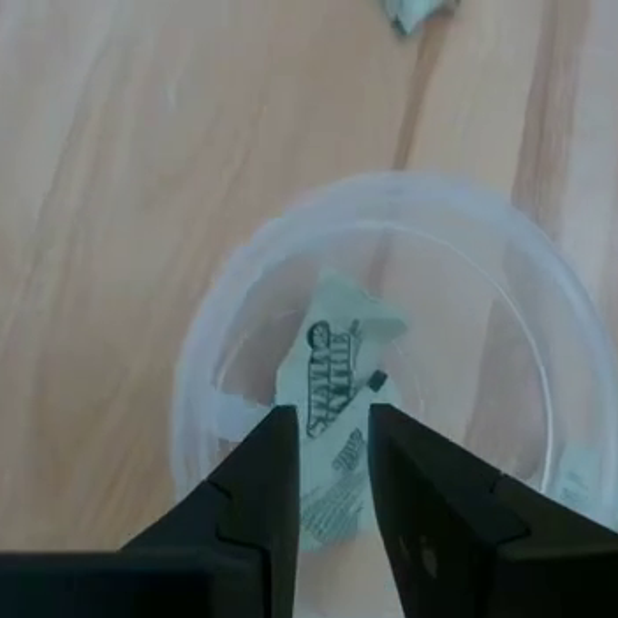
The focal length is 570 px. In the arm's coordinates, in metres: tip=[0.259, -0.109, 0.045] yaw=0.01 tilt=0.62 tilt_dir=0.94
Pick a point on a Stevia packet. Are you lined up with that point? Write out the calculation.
Stevia packet: at (335, 353)
Spot straight below the gripper: (241, 415)
Gap right in the picture ≈ 0.024 m
Gap up in the picture ≈ 0.017 m
Picture right, in the arm's axes = (cos(yaw), sin(yaw)) = (cos(0.01), sin(0.01)) = (1.000, 0.010)
Picture up, in the arm's axes = (-sin(yaw), cos(yaw)) = (-0.010, 1.000)
Move = gap right × picture right + gap up × picture up = 0.024 × (1.000, 0.010) + 0.017 × (-0.010, 1.000) = (0.024, 0.017) m
Target = tip + move = (0.259, -0.109) + (0.024, 0.017) = (0.283, -0.092) m
Distance to move = √(0.024² + 0.017²) = 0.029 m
Lined up (within 0.02 m)? 0.029 ≥ 0.02, so no
